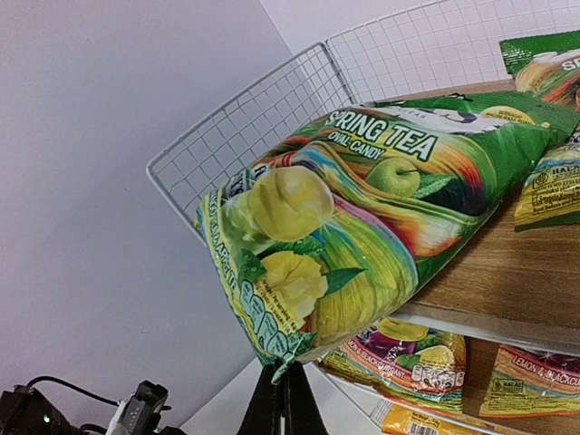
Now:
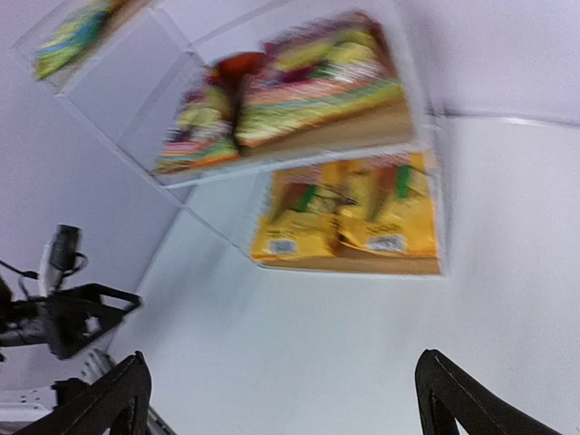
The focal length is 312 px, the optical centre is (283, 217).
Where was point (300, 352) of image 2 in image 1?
out of view
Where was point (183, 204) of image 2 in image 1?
hidden
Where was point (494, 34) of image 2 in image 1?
out of view
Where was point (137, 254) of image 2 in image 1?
[232, 354]
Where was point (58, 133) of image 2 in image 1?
[174, 212]
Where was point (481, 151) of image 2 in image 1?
out of view
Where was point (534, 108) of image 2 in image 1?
out of view
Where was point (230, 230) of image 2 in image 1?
hidden
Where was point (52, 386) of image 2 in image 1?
out of view
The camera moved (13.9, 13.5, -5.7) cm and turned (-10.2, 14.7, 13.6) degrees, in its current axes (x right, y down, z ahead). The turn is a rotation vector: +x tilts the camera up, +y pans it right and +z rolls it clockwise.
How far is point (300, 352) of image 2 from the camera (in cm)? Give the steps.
Match in image 1: out of view, so can't triangulate
Depth by eye ≈ 41.6 cm
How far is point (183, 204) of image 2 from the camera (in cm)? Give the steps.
Match in image 1: hidden, so can't triangulate
Depth by eye ≈ 77.4 cm
